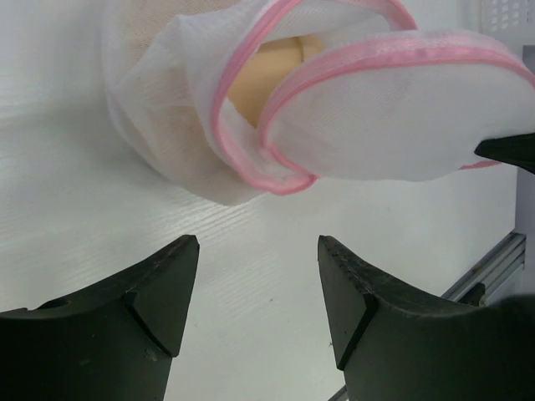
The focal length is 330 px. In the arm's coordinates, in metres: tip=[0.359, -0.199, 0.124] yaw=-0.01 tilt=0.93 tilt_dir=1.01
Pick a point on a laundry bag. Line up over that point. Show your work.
Laundry bag: pixel (354, 120)
Spot straight below the gripper: (173, 209)
Error right in the picture ≈ 0.050 m
Error up in the picture ≈ 0.056 m
Picture right, in the arm's axes = (cos(yaw), sin(yaw)) = (cos(-0.01), sin(-0.01)) = (1.000, -0.010)
Picture up, in the arm's axes = (-sin(yaw), cos(yaw)) = (0.010, 1.000)
Move = error right · picture right + error up · picture up = 0.050 · (1.000, -0.010) + 0.056 · (0.010, 1.000) = (0.051, 0.056) m
New position = tip + move = (0.359, -0.199) + (0.051, 0.056) = (0.410, -0.143) m
Length of the move = √(0.051² + 0.056²) = 0.076 m
Already lined up (within 0.02 m)? 0.076 ≥ 0.02, so no
